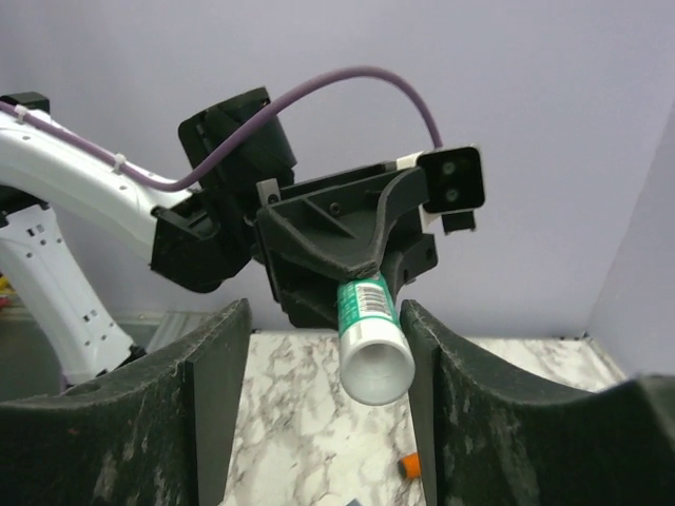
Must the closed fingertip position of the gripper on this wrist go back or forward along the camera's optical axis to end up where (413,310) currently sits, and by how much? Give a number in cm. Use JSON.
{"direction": "back", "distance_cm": 2.0}

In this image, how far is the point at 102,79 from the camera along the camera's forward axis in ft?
1.98

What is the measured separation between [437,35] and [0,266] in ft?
1.97

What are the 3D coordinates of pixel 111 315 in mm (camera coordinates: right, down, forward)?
(-439, 114, 785)

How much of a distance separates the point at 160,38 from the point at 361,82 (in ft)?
0.95

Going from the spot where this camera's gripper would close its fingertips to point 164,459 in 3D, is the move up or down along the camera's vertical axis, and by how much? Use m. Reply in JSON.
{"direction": "down", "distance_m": 0.019}

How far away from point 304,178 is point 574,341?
1.974ft

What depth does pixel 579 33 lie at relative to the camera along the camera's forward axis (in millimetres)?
586

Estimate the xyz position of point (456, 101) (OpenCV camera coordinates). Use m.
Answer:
(0.176, -0.235, 0.627)

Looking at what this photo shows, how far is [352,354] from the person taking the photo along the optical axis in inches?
4.19

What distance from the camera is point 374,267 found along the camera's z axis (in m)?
0.15

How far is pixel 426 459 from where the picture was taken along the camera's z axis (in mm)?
104

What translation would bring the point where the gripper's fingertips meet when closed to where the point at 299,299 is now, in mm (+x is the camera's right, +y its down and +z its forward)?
(-14, 1, 46)

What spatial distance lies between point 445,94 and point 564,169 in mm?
244

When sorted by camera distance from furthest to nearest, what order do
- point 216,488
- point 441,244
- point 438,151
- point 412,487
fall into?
point 441,244
point 412,487
point 438,151
point 216,488

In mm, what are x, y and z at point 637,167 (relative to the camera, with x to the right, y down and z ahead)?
(497, -149, 683)

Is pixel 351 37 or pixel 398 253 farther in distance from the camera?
pixel 351 37

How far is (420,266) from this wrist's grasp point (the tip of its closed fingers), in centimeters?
11.2

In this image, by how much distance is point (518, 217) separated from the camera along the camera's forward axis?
0.72 metres

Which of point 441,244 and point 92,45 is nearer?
point 92,45

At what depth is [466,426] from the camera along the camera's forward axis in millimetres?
70

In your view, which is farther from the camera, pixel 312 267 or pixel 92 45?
pixel 92 45

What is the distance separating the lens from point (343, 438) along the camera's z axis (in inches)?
22.72

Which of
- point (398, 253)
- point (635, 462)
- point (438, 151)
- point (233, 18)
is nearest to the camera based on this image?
point (635, 462)

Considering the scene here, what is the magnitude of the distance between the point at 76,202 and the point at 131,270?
45.0cm

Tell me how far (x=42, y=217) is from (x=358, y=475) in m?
0.47

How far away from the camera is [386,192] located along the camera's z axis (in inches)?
8.38
